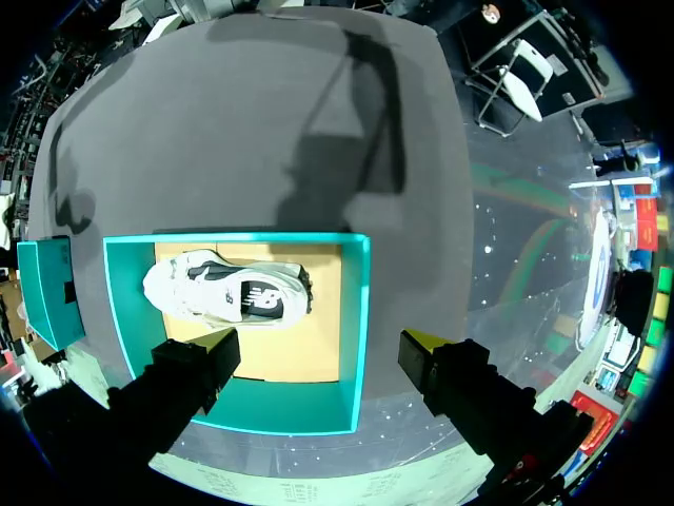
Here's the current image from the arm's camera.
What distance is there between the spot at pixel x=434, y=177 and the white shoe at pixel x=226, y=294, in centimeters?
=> 40.9 cm
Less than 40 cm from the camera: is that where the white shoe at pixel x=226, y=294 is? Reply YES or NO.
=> YES
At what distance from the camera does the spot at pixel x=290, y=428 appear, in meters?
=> 0.260 m
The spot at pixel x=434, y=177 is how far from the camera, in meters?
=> 0.382 m
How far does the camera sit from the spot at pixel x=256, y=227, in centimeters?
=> 35.7 cm
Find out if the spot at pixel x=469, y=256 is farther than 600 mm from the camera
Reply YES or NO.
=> NO
